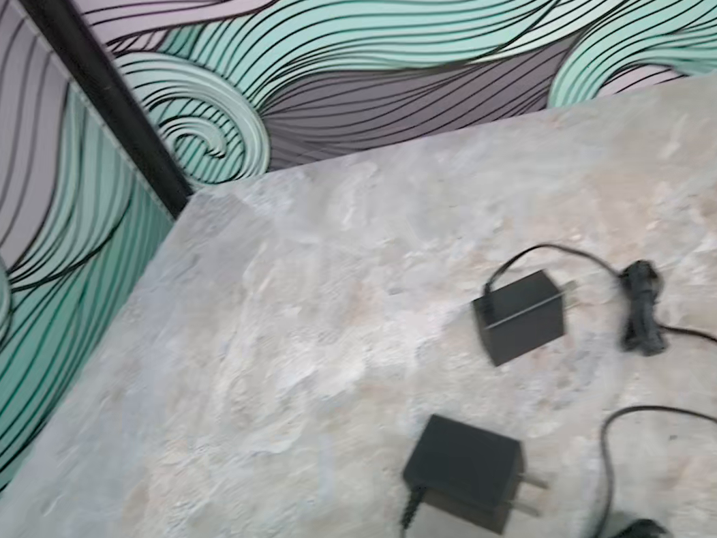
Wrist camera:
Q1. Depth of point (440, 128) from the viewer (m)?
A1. 0.537 metres

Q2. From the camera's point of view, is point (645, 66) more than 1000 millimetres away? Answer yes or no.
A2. No

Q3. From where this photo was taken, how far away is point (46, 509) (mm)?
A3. 313 millimetres

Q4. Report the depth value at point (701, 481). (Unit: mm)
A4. 175 millimetres

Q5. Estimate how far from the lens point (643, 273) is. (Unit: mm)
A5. 247 millimetres

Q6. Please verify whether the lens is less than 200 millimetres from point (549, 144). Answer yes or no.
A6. No

